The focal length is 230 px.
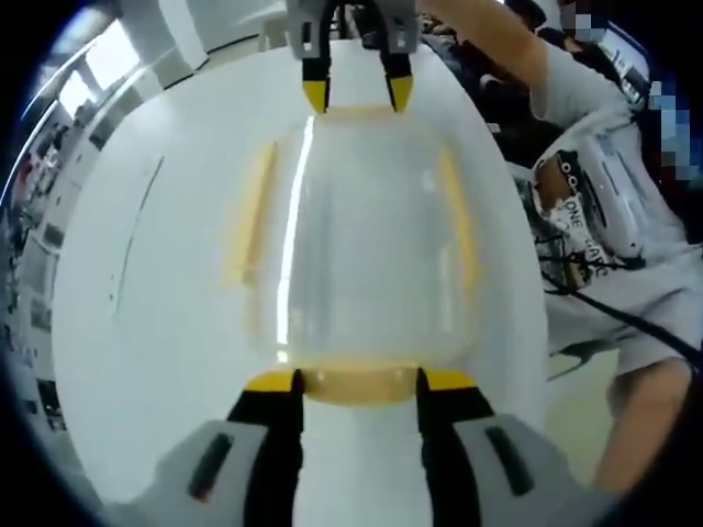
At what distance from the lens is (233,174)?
25.5 centimetres

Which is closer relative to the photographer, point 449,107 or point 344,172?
point 344,172

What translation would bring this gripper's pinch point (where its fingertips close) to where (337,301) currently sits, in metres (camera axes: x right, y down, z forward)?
(-0.014, -0.016, 0.079)

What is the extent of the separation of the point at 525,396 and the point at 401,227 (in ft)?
0.76

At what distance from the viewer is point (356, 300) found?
204 mm

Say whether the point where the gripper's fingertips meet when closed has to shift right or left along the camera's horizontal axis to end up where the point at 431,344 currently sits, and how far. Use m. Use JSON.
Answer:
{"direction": "right", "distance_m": 0.069}

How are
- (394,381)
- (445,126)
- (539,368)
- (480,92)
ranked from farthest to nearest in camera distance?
(480,92) → (445,126) → (539,368) → (394,381)

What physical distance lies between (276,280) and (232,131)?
269 mm

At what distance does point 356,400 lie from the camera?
10.6 cm

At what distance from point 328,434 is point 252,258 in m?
0.18

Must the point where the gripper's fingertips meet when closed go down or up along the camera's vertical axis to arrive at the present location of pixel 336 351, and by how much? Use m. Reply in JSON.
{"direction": "down", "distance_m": 0.026}

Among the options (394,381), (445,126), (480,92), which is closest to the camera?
(394,381)

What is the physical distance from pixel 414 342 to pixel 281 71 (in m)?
0.55

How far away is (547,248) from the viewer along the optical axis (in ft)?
0.87

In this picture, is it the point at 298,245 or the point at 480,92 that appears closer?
the point at 298,245

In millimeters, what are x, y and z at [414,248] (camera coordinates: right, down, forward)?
(56, -14, 218)

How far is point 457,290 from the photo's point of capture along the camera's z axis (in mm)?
204

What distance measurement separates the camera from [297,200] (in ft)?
0.78

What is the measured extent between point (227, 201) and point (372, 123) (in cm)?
21.5

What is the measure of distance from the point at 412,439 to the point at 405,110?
41.0 cm

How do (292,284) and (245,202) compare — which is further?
(245,202)

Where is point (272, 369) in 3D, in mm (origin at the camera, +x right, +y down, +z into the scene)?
(-76, 96, 185)

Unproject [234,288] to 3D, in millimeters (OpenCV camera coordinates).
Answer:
(-122, 25, 209)

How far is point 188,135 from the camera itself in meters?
0.30

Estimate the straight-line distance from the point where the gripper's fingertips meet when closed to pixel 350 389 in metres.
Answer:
0.02

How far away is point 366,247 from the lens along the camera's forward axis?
219 mm

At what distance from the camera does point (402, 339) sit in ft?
0.63
